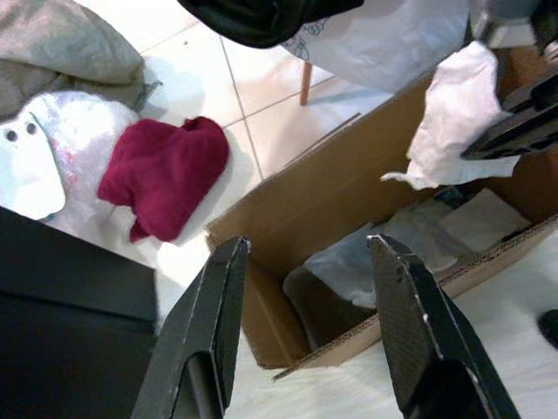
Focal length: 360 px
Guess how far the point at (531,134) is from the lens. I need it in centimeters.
The depth is 20.9 centimeters.
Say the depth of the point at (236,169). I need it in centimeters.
Looks like 94.6 centimeters.
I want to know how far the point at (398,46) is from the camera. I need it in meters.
About 0.616 meters from the camera.
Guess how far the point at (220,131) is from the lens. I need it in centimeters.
The depth is 97.1 centimeters.
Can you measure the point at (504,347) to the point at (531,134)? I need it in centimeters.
Estimated: 53.5 centimeters.
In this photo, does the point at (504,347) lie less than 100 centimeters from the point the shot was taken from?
yep
